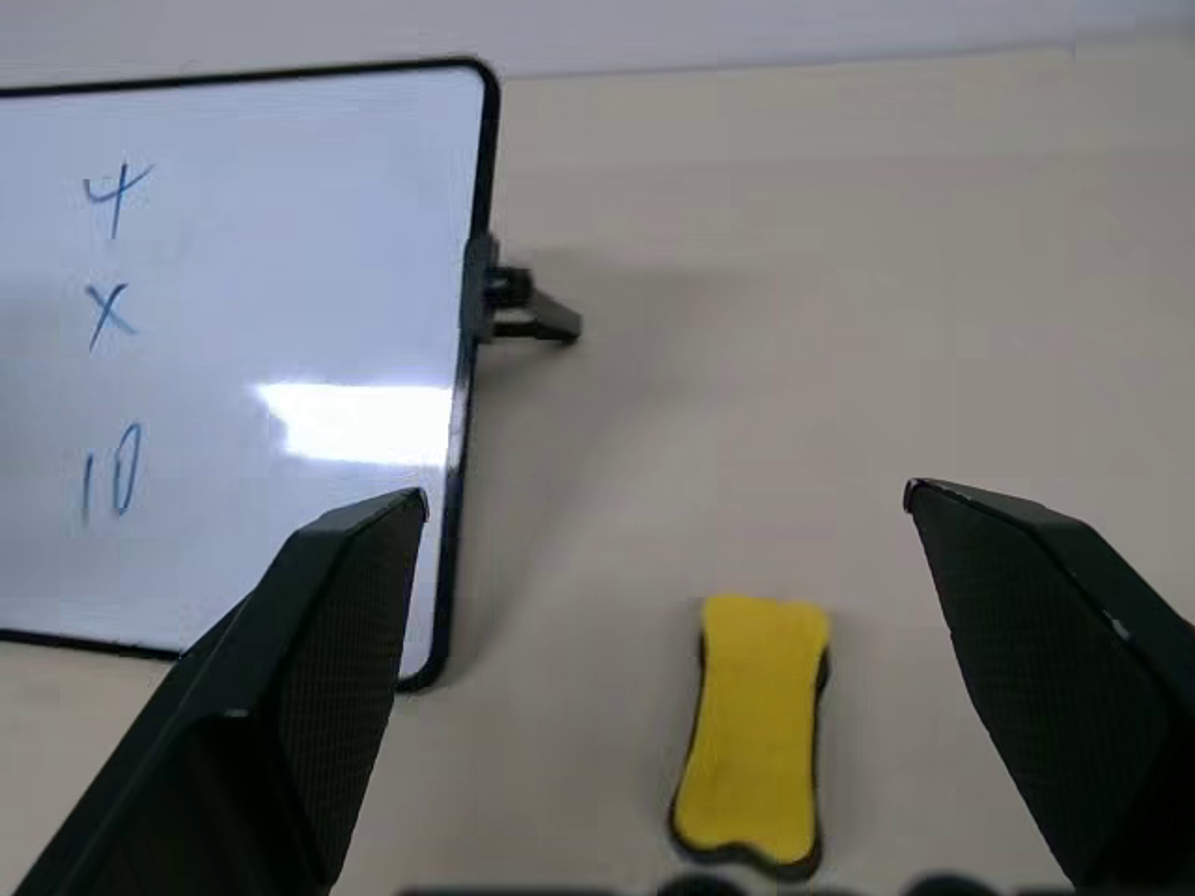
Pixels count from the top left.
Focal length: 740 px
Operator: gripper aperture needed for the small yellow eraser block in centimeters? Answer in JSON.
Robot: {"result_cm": 3.3}
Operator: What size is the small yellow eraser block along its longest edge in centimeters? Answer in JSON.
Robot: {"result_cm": 7.0}
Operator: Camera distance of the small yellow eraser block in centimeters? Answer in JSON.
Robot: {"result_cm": 19.3}
